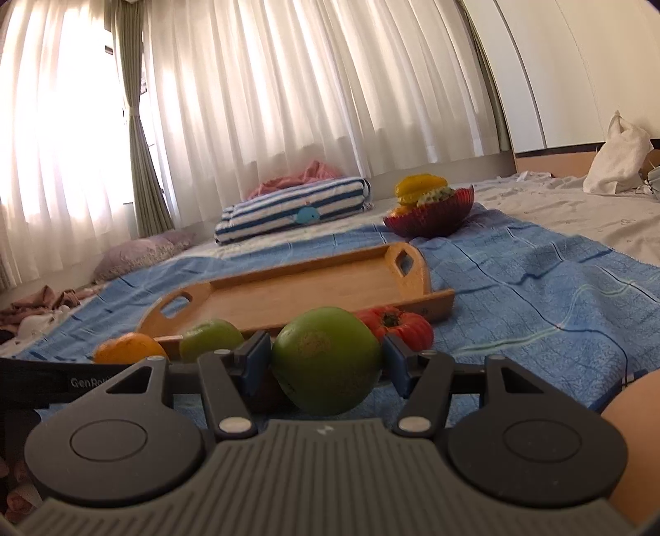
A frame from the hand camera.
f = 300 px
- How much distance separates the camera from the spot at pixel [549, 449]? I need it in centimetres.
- 4 cm
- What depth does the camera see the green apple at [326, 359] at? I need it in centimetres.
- 12 cm
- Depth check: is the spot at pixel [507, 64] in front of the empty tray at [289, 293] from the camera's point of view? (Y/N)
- N
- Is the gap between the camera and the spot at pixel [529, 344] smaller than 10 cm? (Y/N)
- N
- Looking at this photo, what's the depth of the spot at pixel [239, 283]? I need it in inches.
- 21 in
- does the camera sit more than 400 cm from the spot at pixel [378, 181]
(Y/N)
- N
